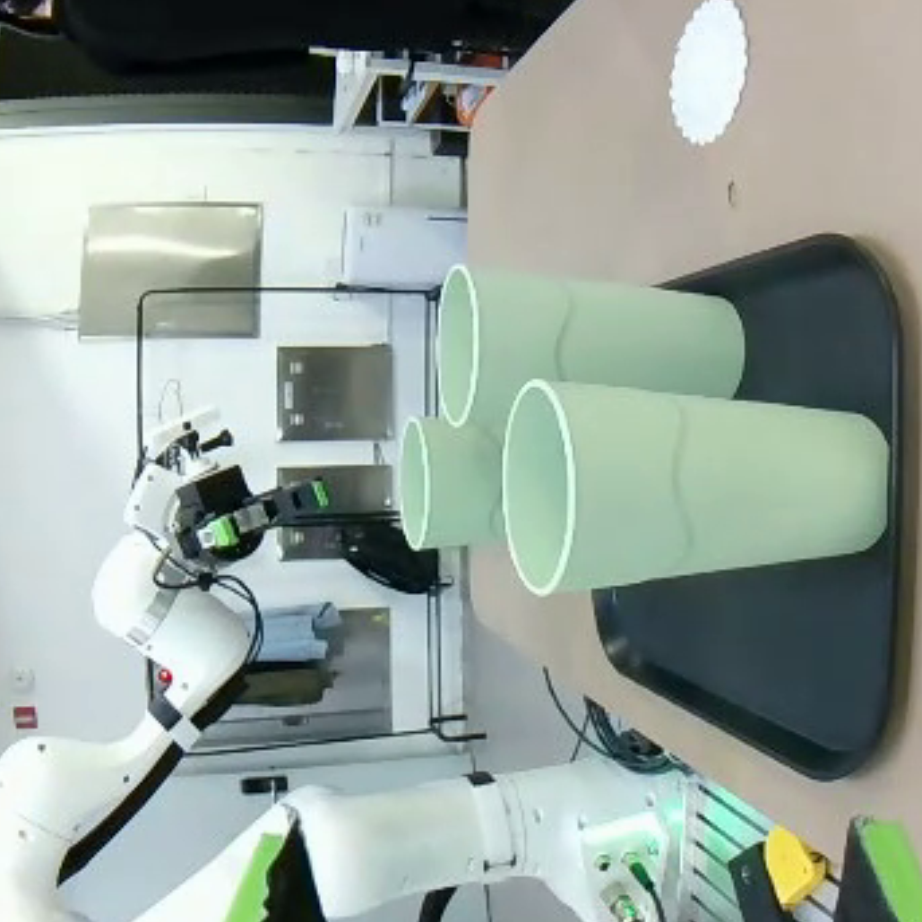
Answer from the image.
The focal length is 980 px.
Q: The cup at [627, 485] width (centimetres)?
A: 7 centimetres
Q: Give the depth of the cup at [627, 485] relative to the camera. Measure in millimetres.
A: 360 millimetres
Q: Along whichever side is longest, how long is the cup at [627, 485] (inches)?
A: 7 inches
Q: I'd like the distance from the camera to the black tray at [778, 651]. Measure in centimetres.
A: 52 centimetres
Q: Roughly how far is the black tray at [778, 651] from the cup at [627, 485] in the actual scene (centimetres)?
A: 19 centimetres
